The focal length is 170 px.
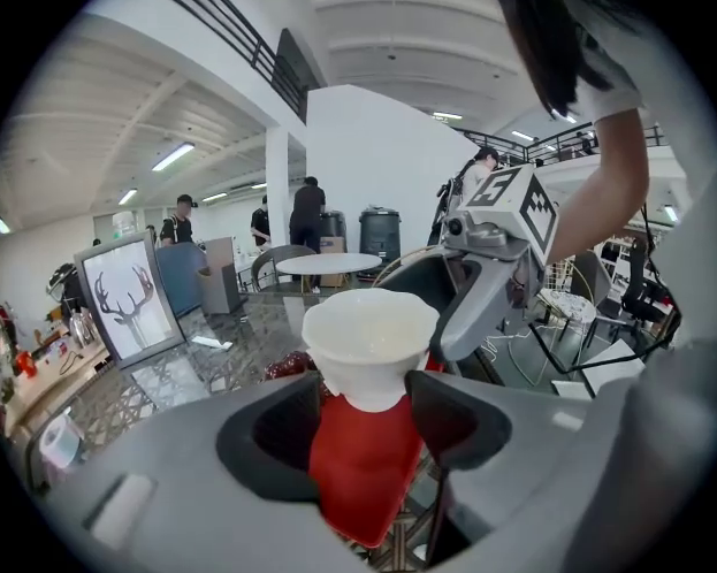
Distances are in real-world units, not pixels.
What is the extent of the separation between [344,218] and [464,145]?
2.409m

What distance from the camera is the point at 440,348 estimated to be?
0.092m

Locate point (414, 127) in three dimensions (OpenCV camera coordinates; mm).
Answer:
(899, -2602, 2142)

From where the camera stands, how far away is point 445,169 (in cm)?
232.3

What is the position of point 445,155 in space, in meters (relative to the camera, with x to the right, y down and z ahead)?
(1.415, -2.143, 2.244)

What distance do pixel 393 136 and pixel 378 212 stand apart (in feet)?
4.791

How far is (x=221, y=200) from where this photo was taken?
4.458m

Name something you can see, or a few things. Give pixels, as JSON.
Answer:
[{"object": "cup", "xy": [370, 343]}, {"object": "tray", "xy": [359, 467]}]

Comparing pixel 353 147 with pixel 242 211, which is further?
pixel 242 211

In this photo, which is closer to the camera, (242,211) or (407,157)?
(407,157)

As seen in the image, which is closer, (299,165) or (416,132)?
(416,132)

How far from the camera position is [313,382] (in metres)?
0.079

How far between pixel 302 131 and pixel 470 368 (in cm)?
362.8

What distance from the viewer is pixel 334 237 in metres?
2.264

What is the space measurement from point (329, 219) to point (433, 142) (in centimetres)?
214.4

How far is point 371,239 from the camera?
2370 millimetres

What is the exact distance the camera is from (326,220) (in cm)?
231.7

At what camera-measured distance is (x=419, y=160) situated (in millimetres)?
2332
